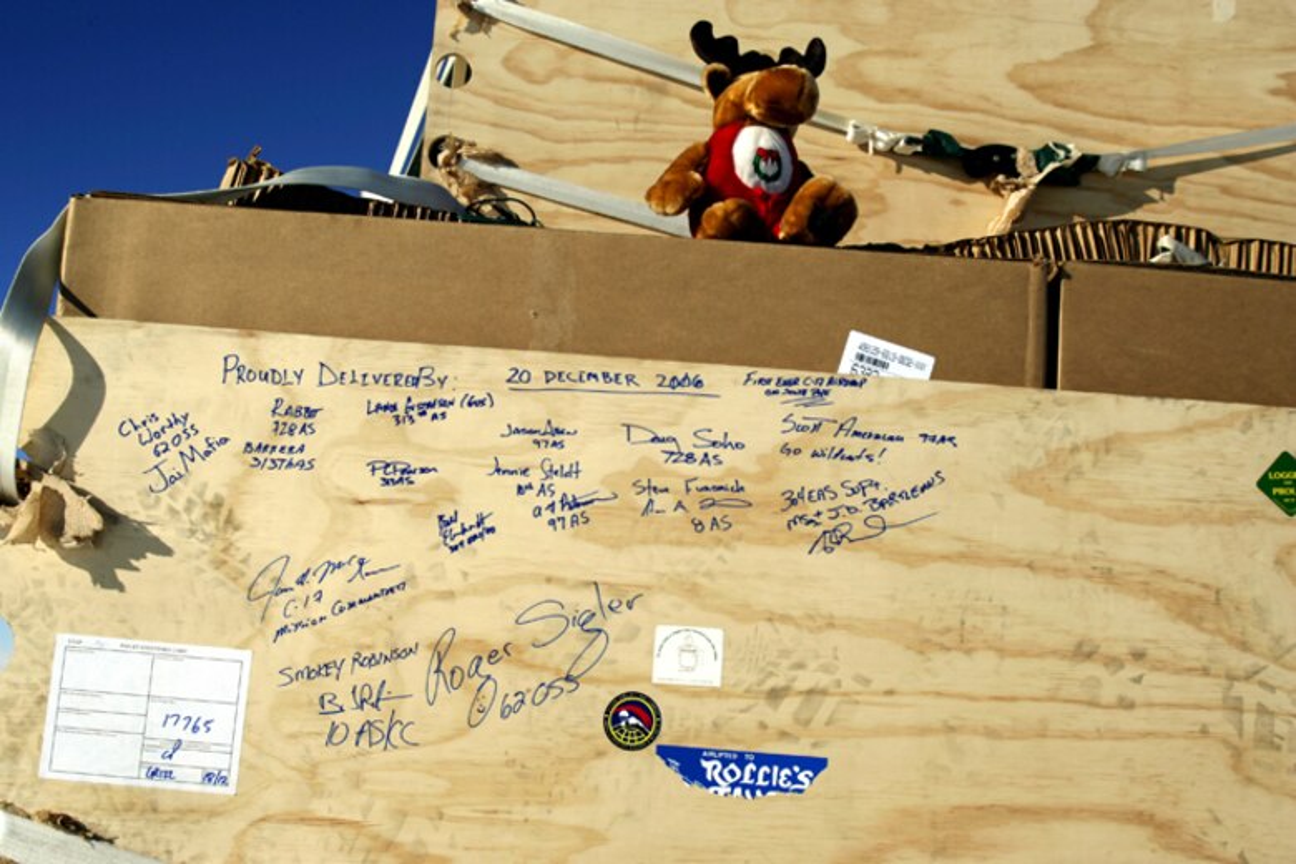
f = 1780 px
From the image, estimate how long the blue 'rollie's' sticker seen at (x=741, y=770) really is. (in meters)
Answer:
0.14 metres.
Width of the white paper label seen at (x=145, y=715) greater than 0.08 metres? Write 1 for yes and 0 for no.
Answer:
1
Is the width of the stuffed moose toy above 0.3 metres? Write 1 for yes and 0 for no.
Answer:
0
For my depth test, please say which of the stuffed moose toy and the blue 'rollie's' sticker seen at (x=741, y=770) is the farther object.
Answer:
The stuffed moose toy.
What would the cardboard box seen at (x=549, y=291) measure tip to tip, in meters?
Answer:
0.93 metres.
